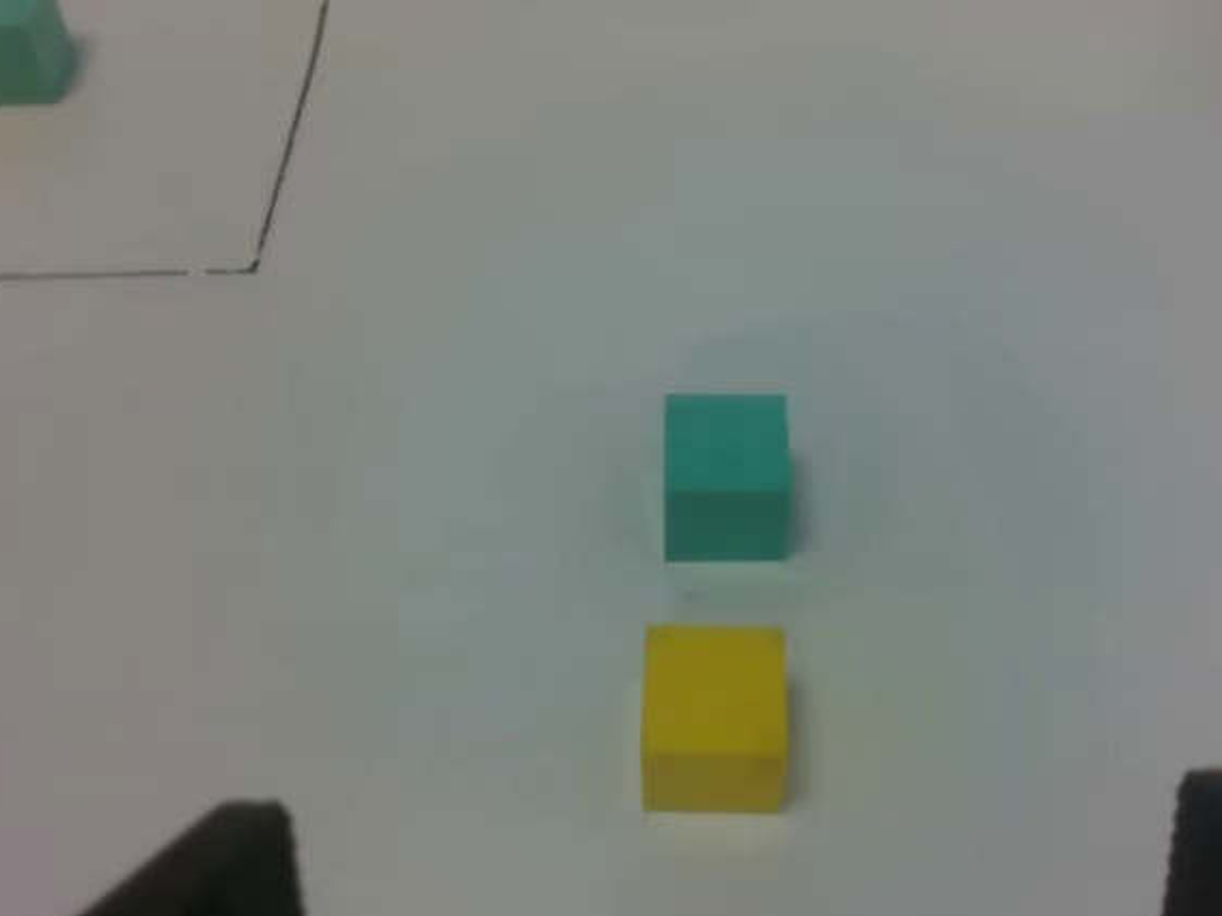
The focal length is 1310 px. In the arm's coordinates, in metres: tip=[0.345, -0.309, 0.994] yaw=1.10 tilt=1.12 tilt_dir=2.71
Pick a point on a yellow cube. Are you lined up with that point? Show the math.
Yellow cube: at (716, 718)
Spot straight below the gripper: below the image
Offset right in the image ≈ 0.002 m
Offset up in the image ≈ 0.140 m
Image right, in the arm's axes = (cos(yaw), sin(yaw)) = (cos(1.10), sin(1.10)) = (0.454, 0.891)
Image up, in the arm's axes = (-sin(yaw), cos(yaw)) = (-0.891, 0.454)
Move = offset right × image right + offset up × image up = 0.002 × (0.454, 0.891) + 0.140 × (-0.891, 0.454) = (-0.124, 0.065) m
Goal = tip + move = (0.345, -0.309) + (-0.124, 0.065) = (0.221, -0.244) m
Distance to move = √((-0.124)² + 0.065²) = 0.140 m
Lined up (within 0.02 m)? 0.140 ≥ 0.02, so no
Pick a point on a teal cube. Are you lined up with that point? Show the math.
Teal cube: at (729, 473)
Spot straight below the gripper: below the image
Offset right in the image ≈ 0.009 m
Offset up in the image ≈ 0.225 m
Image right, in the arm's axes = (cos(yaw), sin(yaw)) = (cos(1.10), sin(1.10)) = (0.454, 0.891)
Image up, in the arm's axes = (-sin(yaw), cos(yaw)) = (-0.891, 0.454)
Move = offset right × image right + offset up × image up = 0.009 × (0.454, 0.891) + 0.225 × (-0.891, 0.454) = (-0.196, 0.110) m
Goal = tip + move = (0.345, -0.309) + (-0.196, 0.110) = (0.149, -0.199) m
Distance to move = √((-0.196)² + 0.110²) = 0.225 m
Lined up (within 0.02 m)? 0.225 ≥ 0.02, so no
